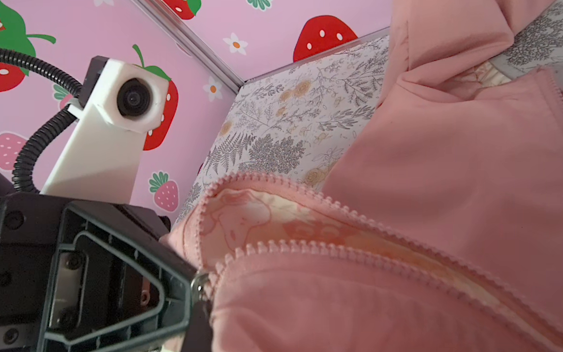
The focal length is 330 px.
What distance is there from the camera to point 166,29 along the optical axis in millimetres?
720

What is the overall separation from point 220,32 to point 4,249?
2.263ft

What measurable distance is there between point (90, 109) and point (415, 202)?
276mm

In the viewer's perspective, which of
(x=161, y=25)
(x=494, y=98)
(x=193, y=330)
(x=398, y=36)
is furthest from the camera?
(x=161, y=25)

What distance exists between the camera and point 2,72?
1.639 feet

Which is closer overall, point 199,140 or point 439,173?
point 439,173

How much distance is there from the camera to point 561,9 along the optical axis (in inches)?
14.89

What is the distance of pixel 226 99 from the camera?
85.6cm

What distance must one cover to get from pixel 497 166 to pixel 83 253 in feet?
0.954

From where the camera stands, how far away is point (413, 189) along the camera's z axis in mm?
326

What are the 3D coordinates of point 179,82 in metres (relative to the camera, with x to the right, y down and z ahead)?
(-0.252, -0.215, 0.755)

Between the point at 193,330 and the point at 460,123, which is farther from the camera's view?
the point at 460,123

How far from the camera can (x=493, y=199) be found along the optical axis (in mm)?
277

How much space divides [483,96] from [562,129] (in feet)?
0.192

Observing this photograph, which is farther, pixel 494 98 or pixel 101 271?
pixel 494 98

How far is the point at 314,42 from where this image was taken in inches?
25.88

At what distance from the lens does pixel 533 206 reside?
26.8 centimetres

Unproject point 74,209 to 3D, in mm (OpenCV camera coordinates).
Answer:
(-93, 15, 134)

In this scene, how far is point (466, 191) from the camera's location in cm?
29.3

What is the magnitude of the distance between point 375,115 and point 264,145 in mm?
271

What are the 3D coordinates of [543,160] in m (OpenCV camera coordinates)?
(0.180, -0.013, 0.275)

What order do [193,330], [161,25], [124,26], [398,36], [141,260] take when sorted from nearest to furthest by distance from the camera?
[193,330] < [141,260] < [398,36] < [124,26] < [161,25]

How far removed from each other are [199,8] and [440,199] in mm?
597
